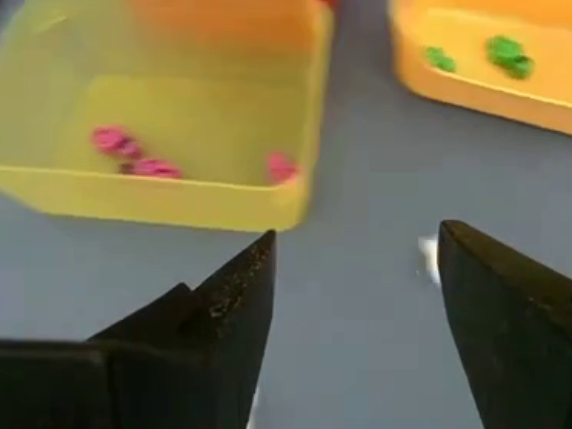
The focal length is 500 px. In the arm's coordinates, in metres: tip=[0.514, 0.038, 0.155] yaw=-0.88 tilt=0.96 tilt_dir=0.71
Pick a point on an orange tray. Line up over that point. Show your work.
Orange tray: pixel (542, 23)
Going straight down, the gripper lands at: (334, 387)
Offset right in the image ~ 0.151 m
Offset up in the image ~ 0.223 m
Image right, in the arm's axes = (cos(yaw), sin(yaw)) = (cos(-0.88), sin(-0.88)) = (0.637, -0.771)
Image up, in the arm's axes = (-sin(yaw), cos(yaw)) = (0.771, 0.637)
Move = offset right * image right + offset up * image up = 0.151 * (0.637, -0.771) + 0.223 * (0.771, 0.637) = (0.268, 0.026) m
Goal = tip + move = (0.514, 0.038) + (0.268, 0.026) = (0.782, 0.064) m
Length of the move = sqrt(0.268**2 + 0.026**2) = 0.269 m
Lined up already (within 0.02 m)? 0.269 >= 0.02, so no
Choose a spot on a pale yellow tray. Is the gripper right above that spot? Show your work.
Pale yellow tray: pixel (149, 108)
Going straight down, the gripper lands at: (334, 387)
Offset right in the image ~ -0.115 m
Offset up in the image ~ 0.172 m
Image right, in the arm's axes = (cos(yaw), sin(yaw)) = (cos(-0.88), sin(-0.88)) = (0.637, -0.771)
Image up, in the arm's axes = (-sin(yaw), cos(yaw)) = (0.771, 0.637)
Move = offset right * image right + offset up * image up = -0.115 * (0.637, -0.771) + 0.172 * (0.771, 0.637) = (0.059, 0.198) m
Goal = tip + move = (0.514, 0.038) + (0.059, 0.198) = (0.573, 0.236) m
Length of the move = sqrt(0.059**2 + 0.198**2) = 0.207 m
Lined up (within 0.02 m)? 0.207 >= 0.02, so no
